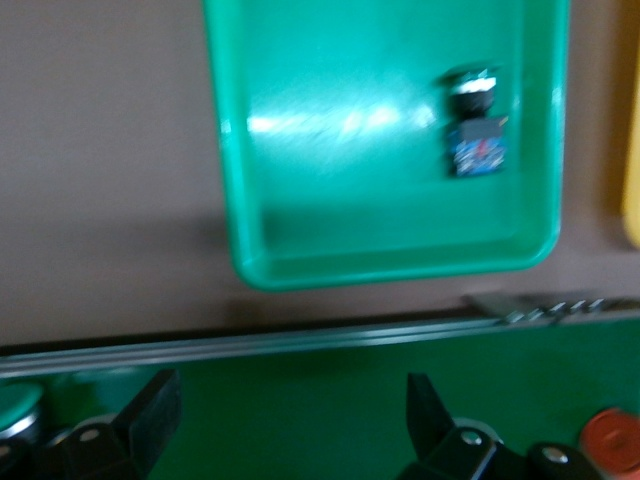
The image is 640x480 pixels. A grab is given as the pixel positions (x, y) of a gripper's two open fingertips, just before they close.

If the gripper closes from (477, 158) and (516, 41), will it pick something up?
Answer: No

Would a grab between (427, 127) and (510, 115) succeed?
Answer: Yes

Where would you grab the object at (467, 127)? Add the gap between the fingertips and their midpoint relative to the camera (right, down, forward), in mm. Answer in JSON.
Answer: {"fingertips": [[451, 182], [488, 67]], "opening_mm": 89, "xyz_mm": [114, -89, 297]}

